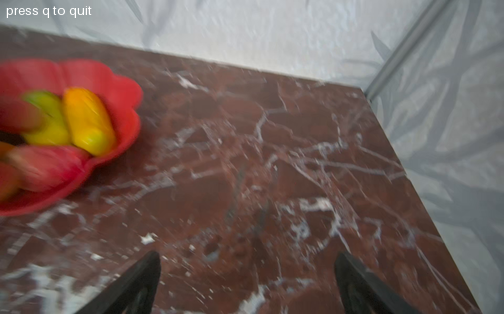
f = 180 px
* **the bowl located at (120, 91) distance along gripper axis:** 235 mm
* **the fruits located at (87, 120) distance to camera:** 238 mm
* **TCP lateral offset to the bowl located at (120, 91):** Left 195 mm
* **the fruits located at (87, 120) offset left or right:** Left 209 mm
